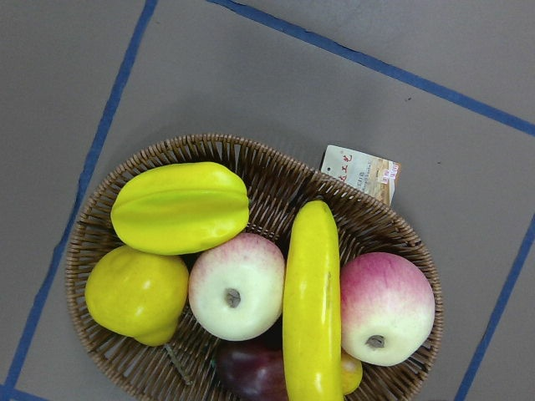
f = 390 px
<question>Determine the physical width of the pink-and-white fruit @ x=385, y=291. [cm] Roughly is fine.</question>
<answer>7 centimetres</answer>
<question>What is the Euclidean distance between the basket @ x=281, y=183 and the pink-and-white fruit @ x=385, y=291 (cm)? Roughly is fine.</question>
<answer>12 centimetres</answer>
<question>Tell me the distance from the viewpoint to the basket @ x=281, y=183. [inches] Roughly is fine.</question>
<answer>13 inches</answer>
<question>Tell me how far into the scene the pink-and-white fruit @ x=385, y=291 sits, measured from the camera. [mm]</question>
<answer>273 millimetres</answer>
